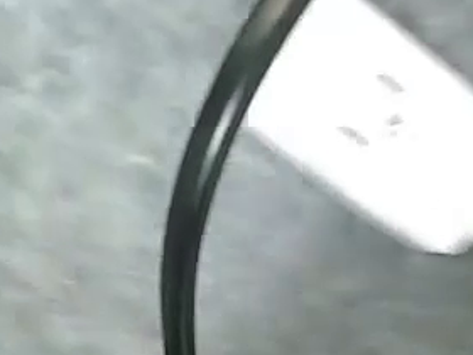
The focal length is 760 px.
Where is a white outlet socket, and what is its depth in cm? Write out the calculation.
Location: (391, 120)
Opposite edges: (350, 206), (450, 70)
Size in pixels = sqrt((450 - 350)^2 + (206 - 70)^2) = 169 px
Physical size: about 3.2 cm
Distance = focal length * physical size / size in pixels = 760 * 3.2 / 169 = 14.4 cm
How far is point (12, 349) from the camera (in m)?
0.164
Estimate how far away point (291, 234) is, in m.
0.166
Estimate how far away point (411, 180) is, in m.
0.147
